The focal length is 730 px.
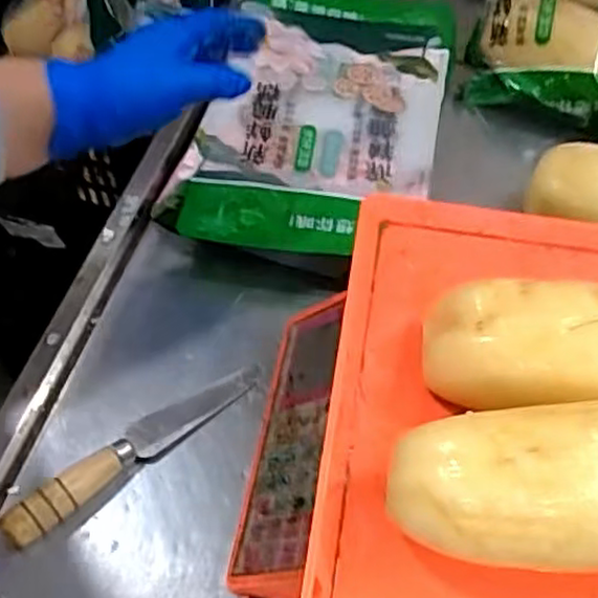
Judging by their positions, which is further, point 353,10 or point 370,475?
point 353,10

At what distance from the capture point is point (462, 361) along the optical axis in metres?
0.39

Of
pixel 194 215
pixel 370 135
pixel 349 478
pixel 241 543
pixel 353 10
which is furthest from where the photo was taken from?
pixel 353 10

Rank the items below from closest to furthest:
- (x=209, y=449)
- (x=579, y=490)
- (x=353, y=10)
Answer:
(x=579, y=490), (x=209, y=449), (x=353, y=10)

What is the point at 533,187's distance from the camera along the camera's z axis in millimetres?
622

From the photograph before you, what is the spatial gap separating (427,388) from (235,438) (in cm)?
17.9

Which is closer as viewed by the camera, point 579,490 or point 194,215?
point 579,490

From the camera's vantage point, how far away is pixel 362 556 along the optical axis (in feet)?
1.20

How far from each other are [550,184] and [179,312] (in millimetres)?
328

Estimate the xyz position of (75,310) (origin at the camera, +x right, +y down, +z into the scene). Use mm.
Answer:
(-174, 10, 568)

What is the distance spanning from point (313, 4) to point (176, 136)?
217 millimetres

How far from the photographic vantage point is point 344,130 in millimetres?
670

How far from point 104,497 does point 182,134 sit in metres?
0.34

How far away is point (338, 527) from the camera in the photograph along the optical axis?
368 millimetres

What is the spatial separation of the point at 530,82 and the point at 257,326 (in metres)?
0.36

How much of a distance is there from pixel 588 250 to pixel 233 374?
10.60 inches

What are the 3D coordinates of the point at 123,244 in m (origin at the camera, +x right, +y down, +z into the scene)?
(-0.149, -0.045, 0.622)

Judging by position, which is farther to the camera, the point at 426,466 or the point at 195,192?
the point at 195,192

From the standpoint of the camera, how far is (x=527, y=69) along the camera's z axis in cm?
71.8

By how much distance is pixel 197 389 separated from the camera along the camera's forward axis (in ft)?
1.81

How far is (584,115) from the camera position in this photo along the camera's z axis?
71.2cm

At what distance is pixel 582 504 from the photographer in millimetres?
308

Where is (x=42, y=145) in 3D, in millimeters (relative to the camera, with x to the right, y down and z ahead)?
(-161, -95, 466)
